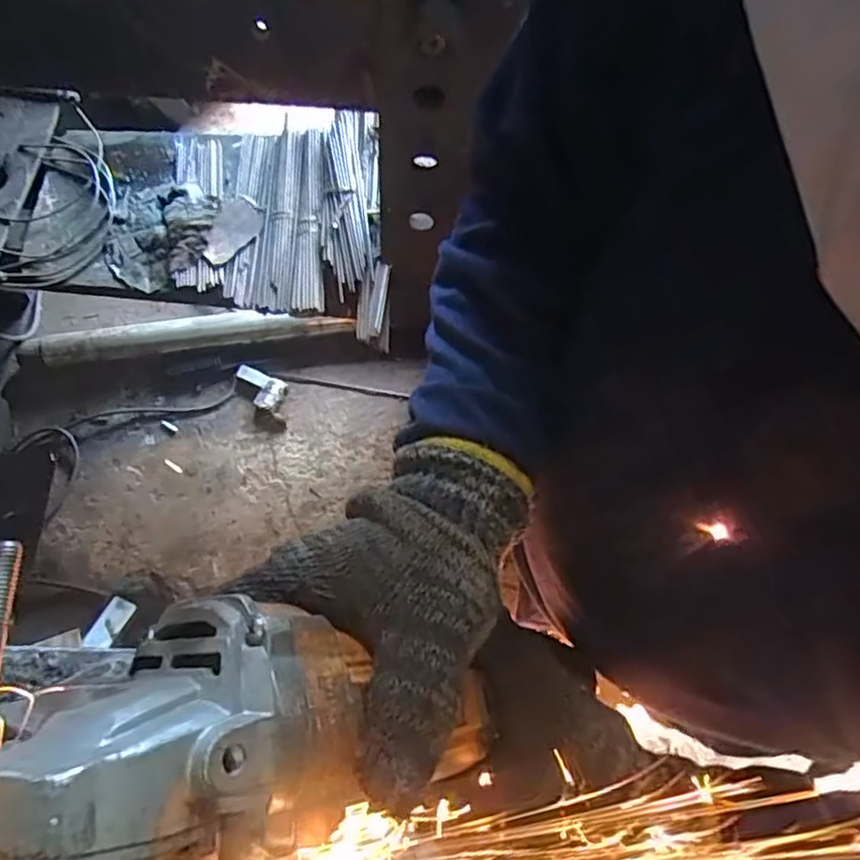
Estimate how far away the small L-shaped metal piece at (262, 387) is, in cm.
138.5
